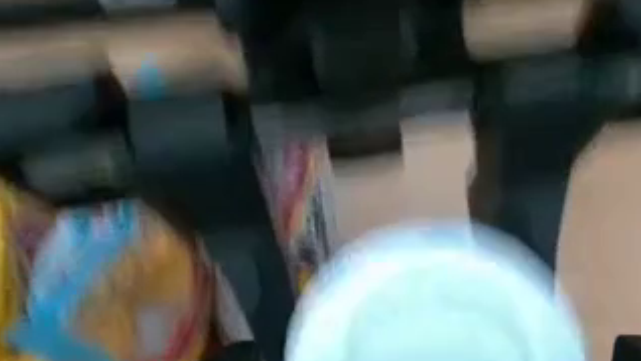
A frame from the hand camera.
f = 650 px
What is the distance between the spot at (323, 359) and the spot at (91, 226), measured point to point? Answer in a sentence. Measured in 3D, the distance from the spot at (323, 359) to the spot at (91, 226) is 179 mm.
Pick the nearer of the spot at (230, 236) and the spot at (323, 359). Answer in a sentence. Measured from the camera, the closer of the spot at (230, 236) and the spot at (323, 359) is the spot at (323, 359).
Camera-to-spot at (442, 247) range? Answer in a sentence. The estimated depth of the spot at (442, 247) from the camera is 99 mm.
Depth check: which is nearer the camera, the spot at (359, 111) or the spot at (148, 182)? Answer in a sentence. Of the two, the spot at (359, 111) and the spot at (148, 182), the one nearest the camera is the spot at (148, 182).
Give me the depth of the spot at (438, 297). Answer in a sentence. Relative to the camera, the spot at (438, 297) sits at a depth of 96 mm.
